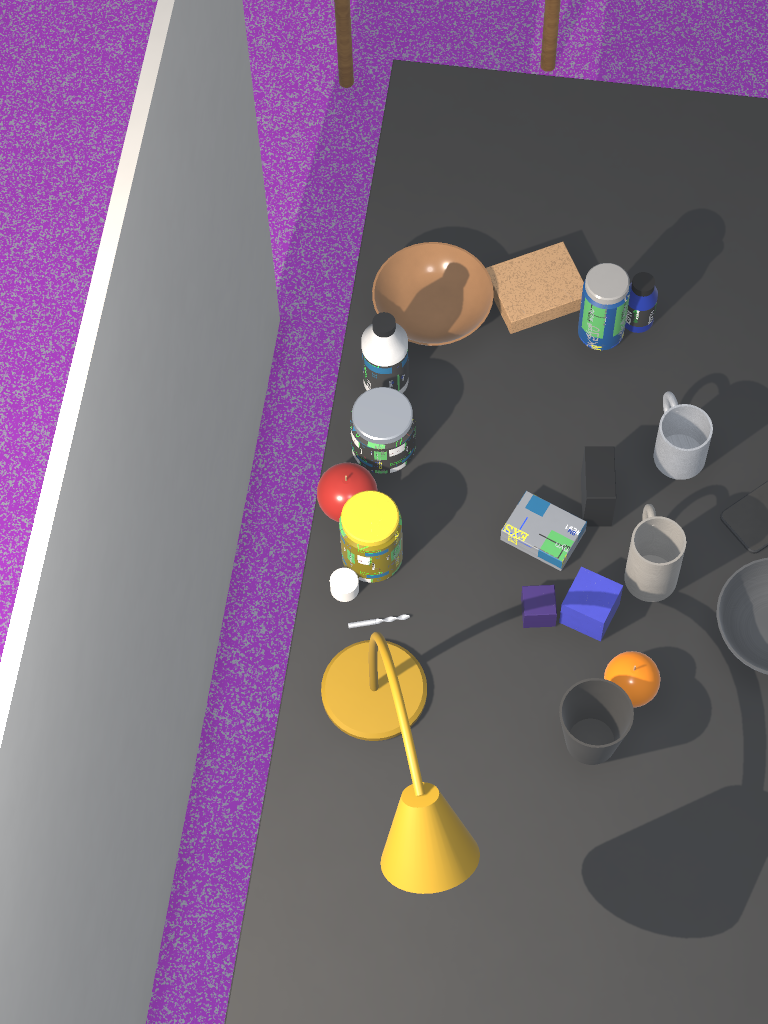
Question: How far off is the box at (543, 530) from whoever took this picture?
Options: 9.1 ft | 4.4 ft | 18.5 ft | 37.7 ft
Answer: 9.1 ft

Question: depth of the surface at (420, 566)
Options: 24.6 ft | 9.1 ft | 15.0 ft
Answer: 9.1 ft

Question: The surface at (295, 568) or the jar at (371, 536): which one is nearer the camera?
Options: the surface at (295, 568) | the jar at (371, 536)
Answer: the jar at (371, 536)

Question: Work out how far the block at (539, 606) is from the camera's viewpoint.
Options: 13.2 ft | 6.0 ft | 19.6 ft | 8.9 ft
Answer: 8.9 ft

Question: The surface at (381, 436): less than 6.7 ft from camera?
Options: Yes | No
Answer: No

Question: Along the viewing direction, how far away is the surface at (322, 688)?
Options: 15.3 ft | 8.8 ft | 46.5 ft | 26.7 ft
Answer: 8.8 ft

Question: For this image, is the surface at (355, 548) less than 21 ft away from the camera?
Options: No | Yes
Answer: Yes

